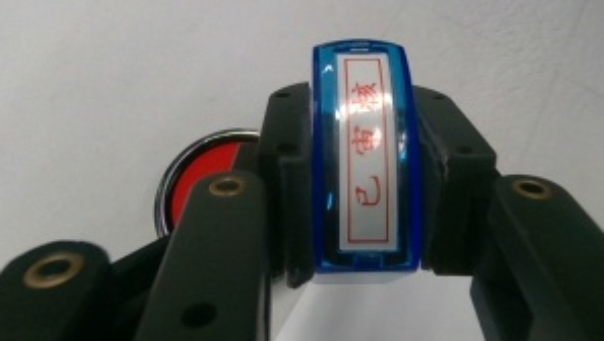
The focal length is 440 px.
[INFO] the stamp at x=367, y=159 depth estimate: 9.4 centimeters.
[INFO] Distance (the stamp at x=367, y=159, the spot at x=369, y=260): 2.2 centimeters.
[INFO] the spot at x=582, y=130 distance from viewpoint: 21.8 centimeters.
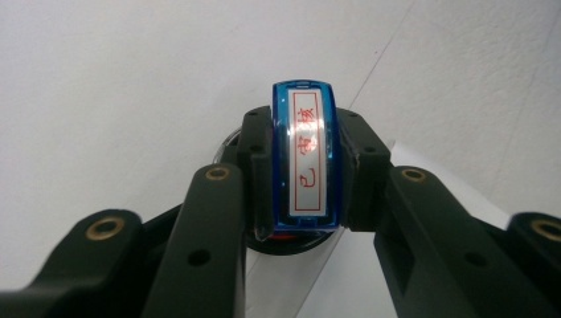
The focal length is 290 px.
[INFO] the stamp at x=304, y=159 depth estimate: 9.8 centimeters.
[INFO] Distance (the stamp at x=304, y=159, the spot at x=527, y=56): 19.5 centimeters.
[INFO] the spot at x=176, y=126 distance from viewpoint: 15.6 centimeters.
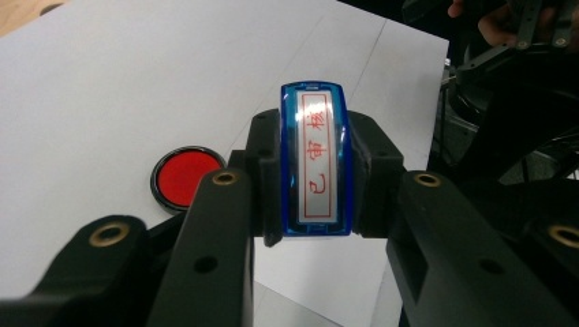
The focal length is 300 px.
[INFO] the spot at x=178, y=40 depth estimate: 37.8 centimeters.
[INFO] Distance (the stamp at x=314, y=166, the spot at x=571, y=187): 38.7 centimeters.
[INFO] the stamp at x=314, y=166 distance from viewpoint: 9.9 centimeters.
